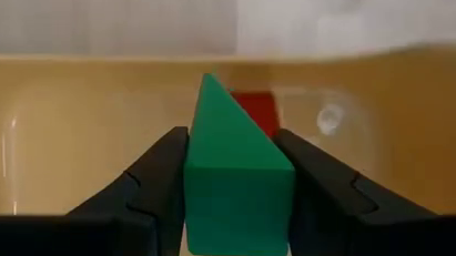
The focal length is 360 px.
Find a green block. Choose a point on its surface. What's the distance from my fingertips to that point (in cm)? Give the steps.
Where the fingertips would meet: at (232, 141), depth ~ 10.9 cm
Green block: at (240, 172), depth ~ 7.7 cm
Forward = object depth - fingertip depth = 7.7 - 10.9 = -3.2 cm
Right of the fingertips ~ -0.1 cm
Down from the fingertips ~ 0.1 cm
Straight-line distance = sqrt(forward**2 + right**2 + down**2) = sqrt((-3.2)**2 + (-0.1)**2 + 0.1**2) = 3.2 cm
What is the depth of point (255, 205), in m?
0.08
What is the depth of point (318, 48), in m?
0.22
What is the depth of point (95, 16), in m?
0.23
